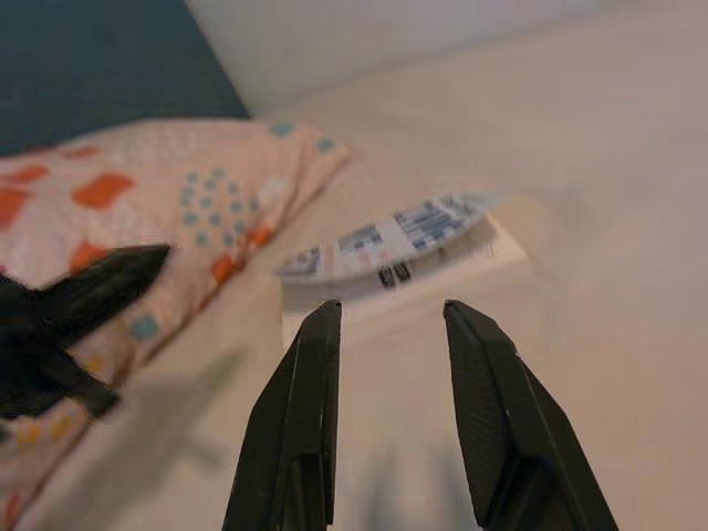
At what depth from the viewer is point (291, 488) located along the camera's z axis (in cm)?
6.4

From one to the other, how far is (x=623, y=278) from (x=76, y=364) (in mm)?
309

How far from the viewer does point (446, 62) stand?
78.2cm

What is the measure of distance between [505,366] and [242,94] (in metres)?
0.998

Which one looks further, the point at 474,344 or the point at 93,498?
the point at 93,498

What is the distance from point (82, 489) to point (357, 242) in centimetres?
28.1

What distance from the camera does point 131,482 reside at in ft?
0.981

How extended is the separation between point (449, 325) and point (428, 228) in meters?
0.260

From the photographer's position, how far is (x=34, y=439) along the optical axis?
0.326m

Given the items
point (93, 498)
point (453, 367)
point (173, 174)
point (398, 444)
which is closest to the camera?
point (453, 367)

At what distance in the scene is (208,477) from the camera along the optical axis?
27.8cm

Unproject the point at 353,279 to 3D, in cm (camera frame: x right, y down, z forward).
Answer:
(0.0, 1.6, 37.8)

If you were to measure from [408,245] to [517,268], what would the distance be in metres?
0.081

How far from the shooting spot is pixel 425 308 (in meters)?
0.323

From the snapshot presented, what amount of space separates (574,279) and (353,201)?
0.279 metres

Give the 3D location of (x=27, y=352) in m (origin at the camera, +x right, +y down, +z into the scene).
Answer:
(-0.145, 0.041, 0.198)

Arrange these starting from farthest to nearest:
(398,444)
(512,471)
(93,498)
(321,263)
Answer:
(321,263)
(93,498)
(398,444)
(512,471)

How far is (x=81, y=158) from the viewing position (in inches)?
20.03

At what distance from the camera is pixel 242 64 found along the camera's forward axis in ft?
3.038

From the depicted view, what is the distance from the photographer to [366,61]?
33.50 inches

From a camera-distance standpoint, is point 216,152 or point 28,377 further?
point 216,152

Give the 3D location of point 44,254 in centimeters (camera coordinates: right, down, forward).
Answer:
(-26.6, -0.4, 38.4)

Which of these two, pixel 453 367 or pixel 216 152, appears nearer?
pixel 453 367
